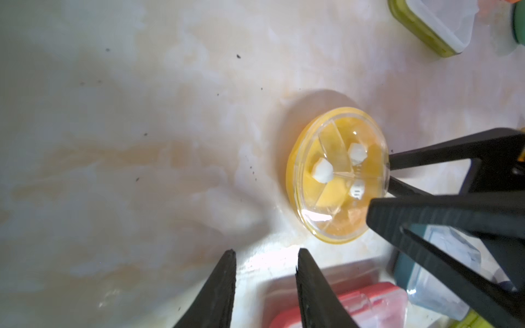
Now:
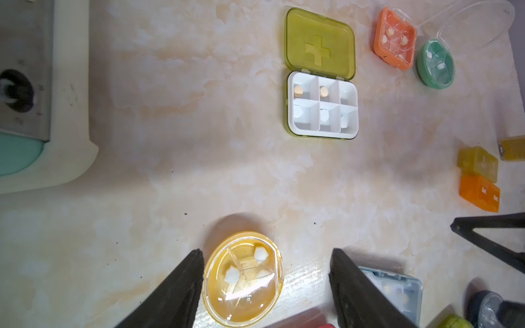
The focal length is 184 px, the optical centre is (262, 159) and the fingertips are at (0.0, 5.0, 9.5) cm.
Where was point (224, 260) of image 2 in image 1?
[312, 152]
